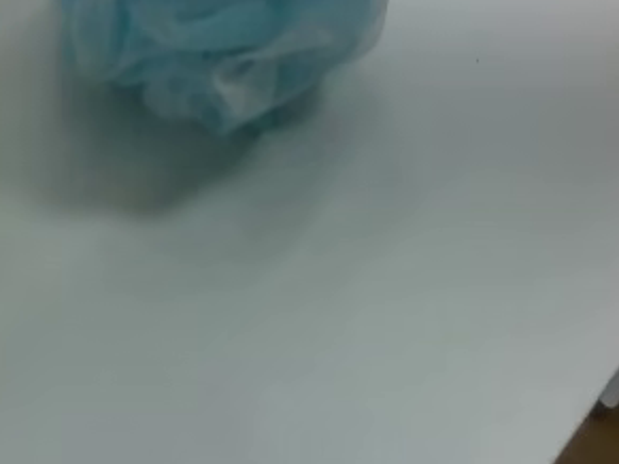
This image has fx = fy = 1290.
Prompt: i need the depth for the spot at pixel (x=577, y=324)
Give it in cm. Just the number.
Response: 45

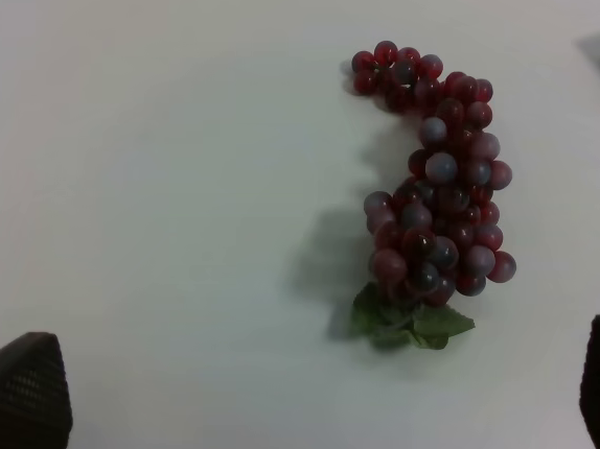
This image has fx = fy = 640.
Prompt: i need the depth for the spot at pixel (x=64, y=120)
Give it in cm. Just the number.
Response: 46

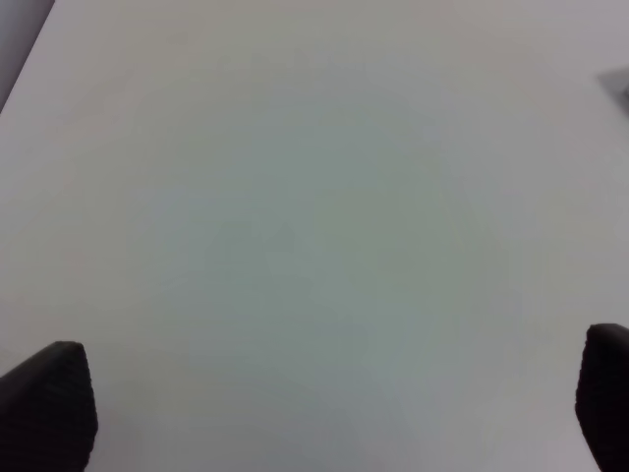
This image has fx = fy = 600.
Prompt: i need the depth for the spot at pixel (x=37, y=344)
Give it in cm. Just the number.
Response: 38

